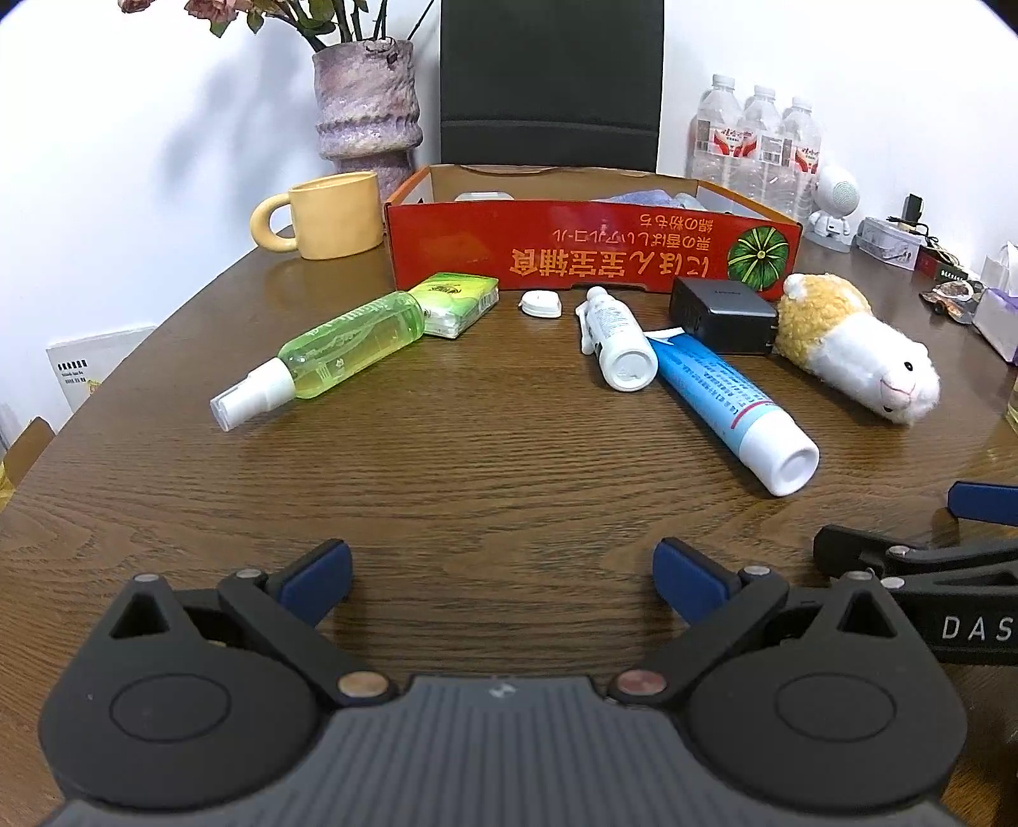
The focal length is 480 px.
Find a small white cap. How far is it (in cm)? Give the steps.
Location: (541, 304)
Edges: (518, 304), (561, 304)
Size in pixels = 561 - 518 = 43 px
True size ~ 2.8 cm
Distance = focal length * true size / size in pixels = 480 * 2.8 / 43 = 31.3 cm
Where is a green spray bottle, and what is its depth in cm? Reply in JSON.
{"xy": [319, 357], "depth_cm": 22.6}
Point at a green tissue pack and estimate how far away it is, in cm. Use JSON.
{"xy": [455, 303], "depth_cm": 28.1}
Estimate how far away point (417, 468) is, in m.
0.194
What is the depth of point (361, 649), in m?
0.130
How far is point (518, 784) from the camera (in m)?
0.042
